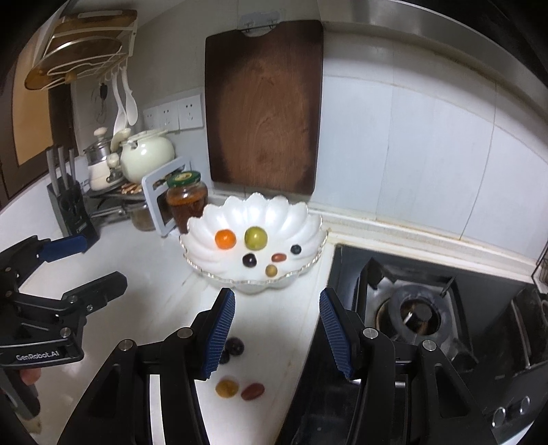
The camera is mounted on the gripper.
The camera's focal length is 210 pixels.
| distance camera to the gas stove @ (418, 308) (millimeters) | 251 |
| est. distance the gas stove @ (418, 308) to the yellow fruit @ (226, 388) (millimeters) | 289 |
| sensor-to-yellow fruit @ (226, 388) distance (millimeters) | 204 |
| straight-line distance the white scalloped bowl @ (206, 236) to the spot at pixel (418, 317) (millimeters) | 432 |
